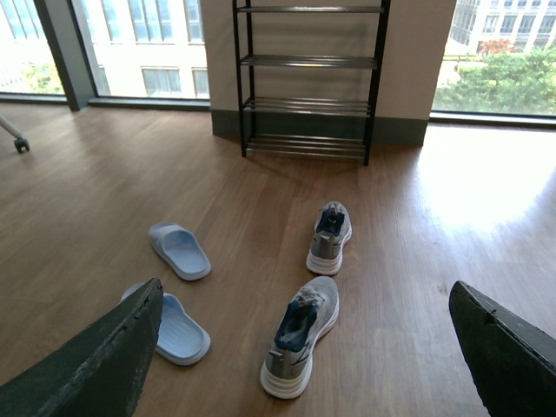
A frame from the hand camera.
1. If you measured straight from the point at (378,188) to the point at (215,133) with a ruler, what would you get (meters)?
0.795
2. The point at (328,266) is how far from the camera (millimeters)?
816
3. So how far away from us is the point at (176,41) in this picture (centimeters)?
188.0
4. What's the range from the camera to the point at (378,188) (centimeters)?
119.6
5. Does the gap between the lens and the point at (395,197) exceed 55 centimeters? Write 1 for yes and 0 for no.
1
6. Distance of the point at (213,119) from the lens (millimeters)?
1563
